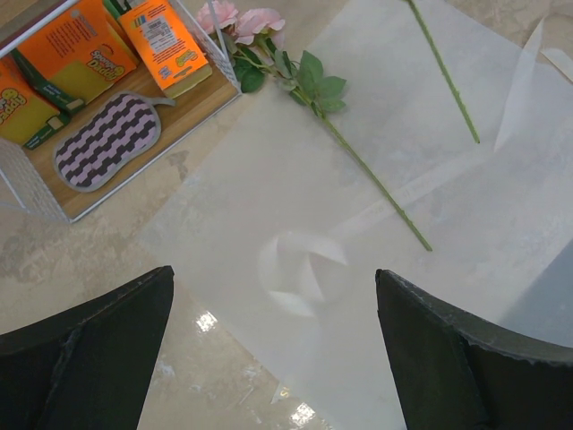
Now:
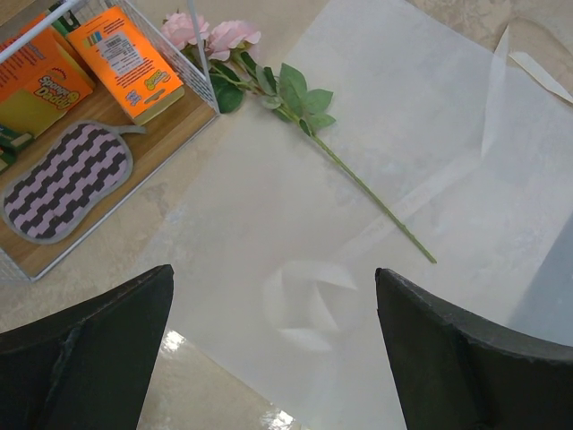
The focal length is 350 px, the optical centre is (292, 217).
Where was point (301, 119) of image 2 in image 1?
[312, 102]
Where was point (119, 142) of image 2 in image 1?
[151, 112]
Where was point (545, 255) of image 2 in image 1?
[553, 258]
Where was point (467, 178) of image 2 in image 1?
[476, 172]
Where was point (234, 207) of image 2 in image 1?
[244, 177]
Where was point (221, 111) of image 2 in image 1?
[243, 91]
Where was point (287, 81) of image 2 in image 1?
[306, 67]
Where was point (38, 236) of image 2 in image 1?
[77, 184]
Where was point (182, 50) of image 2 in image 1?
[210, 34]
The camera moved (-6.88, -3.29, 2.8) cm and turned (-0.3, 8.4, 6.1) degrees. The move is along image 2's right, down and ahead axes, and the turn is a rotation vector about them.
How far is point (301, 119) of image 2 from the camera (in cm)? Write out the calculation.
Match in image 1: (312, 102)
Lens distortion: small
Without the rotation = (312, 102) rotated by (0.3, -8.4, -6.1) degrees = (248, 101)
Parallax in x = 248 - 301 = -53 px
Pixels from centre = 248 - 292 = -44 px
Depth = (focal length * move right - pixels from centre * move ahead) / parallax = (350 * (-6.88) - (-44) * 2.8) / (-53) = (-2408 - (-123.2)) / (-53) = -2284.8 / (-53) = 43.1 cm
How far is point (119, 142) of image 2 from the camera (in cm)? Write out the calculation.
Match in image 1: (151, 112)
Lens distortion: small
Without the rotation = (151, 112) rotated by (0.3, -8.4, -6.1) degrees = (75, 121)
Parallax in x = 75 - 119 = -44 px
Pixels from centre = 75 - 292 = -217 px
Depth = (focal length * move right - pixels from centre * move ahead) / parallax = (350 * (-6.88) - (-217) * 2.8) / (-44) = (-2408 - (-607.6)) / (-44) = -1800.4 / (-44) = 40.9 cm
